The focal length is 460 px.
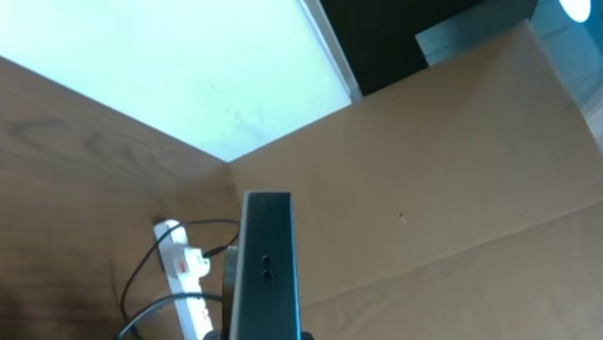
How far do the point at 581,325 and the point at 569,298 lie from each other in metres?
0.052

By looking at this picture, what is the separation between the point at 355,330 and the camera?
1.007 meters

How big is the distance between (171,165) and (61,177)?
0.325 metres

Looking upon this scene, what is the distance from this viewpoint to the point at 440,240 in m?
0.984

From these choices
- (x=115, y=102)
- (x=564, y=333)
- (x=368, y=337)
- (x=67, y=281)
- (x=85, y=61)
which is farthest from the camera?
(x=368, y=337)

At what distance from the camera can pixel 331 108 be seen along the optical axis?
3.582 ft

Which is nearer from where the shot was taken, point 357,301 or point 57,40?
point 57,40

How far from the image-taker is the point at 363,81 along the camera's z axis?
1.062 meters

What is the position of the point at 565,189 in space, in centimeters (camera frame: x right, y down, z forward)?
(51.5, 3.9, 93.1)

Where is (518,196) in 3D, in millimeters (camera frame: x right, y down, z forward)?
(436, 54, 954)

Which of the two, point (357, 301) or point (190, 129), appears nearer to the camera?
point (190, 129)

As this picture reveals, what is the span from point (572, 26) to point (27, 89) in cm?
326.3

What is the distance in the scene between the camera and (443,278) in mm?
970

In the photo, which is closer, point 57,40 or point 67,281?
point 67,281

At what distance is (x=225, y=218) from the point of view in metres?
1.046

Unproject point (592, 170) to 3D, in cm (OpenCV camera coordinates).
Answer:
(55.9, 0.3, 92.2)

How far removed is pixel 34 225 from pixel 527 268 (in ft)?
2.861

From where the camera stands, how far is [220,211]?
1.034 metres

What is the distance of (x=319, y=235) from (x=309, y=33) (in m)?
0.484

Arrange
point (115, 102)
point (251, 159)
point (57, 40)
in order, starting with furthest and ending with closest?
point (251, 159) → point (115, 102) → point (57, 40)

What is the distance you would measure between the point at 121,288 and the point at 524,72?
0.878 metres

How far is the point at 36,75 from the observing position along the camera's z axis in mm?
607

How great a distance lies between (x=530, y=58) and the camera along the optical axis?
38.94 inches
